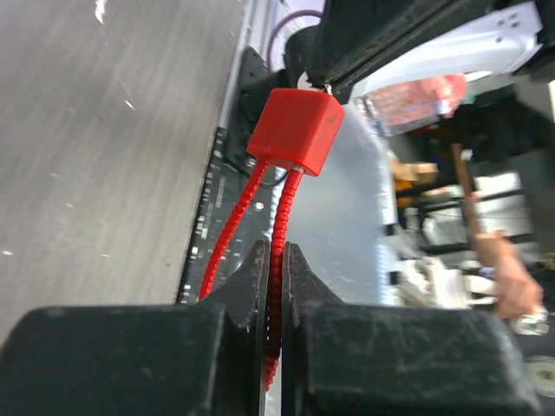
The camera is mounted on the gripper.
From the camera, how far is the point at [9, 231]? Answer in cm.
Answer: 21.1 centimeters
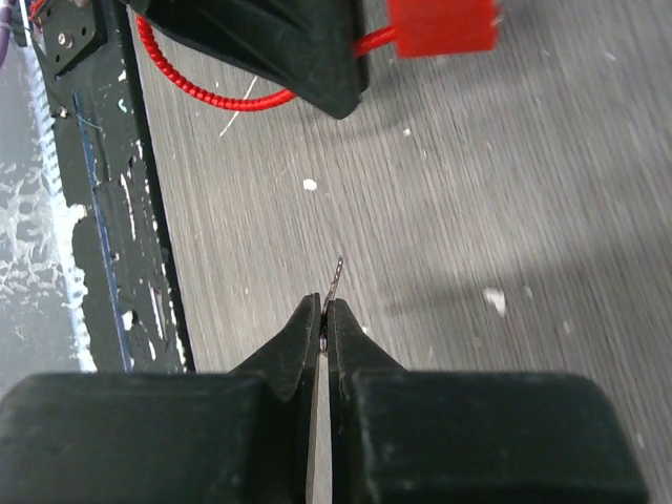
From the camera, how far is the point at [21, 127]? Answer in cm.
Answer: 37.1 centimeters
